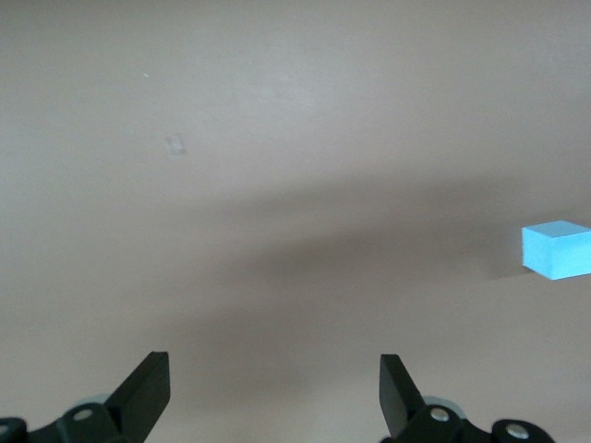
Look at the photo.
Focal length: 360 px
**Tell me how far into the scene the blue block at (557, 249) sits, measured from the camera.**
48cm

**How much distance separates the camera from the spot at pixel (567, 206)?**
51cm

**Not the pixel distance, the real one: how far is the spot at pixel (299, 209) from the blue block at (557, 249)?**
35cm

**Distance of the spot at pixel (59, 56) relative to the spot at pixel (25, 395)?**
51cm

